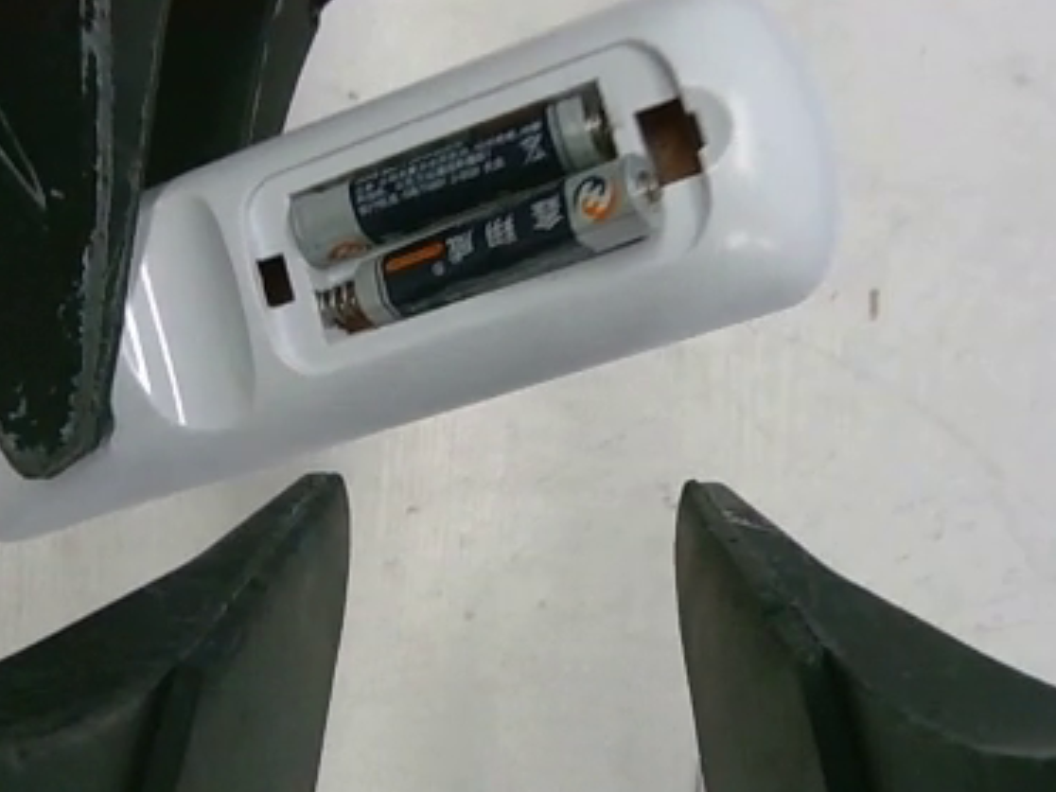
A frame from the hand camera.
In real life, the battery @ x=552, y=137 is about 4.3 cm long.
